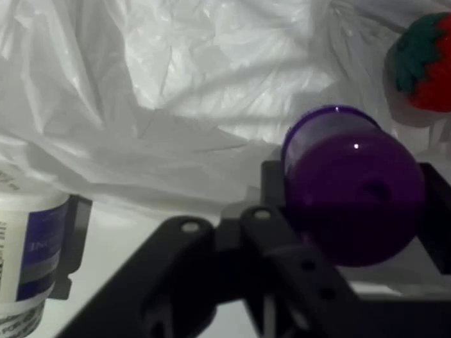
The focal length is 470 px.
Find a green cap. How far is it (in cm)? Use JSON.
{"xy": [416, 56], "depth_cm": 21.0}
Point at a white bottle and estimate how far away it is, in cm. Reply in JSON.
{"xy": [9, 253], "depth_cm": 21.7}
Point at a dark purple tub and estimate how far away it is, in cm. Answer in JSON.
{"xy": [353, 195], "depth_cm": 14.5}
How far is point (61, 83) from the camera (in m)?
0.206
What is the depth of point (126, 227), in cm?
26.5
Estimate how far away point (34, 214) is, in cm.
21.8
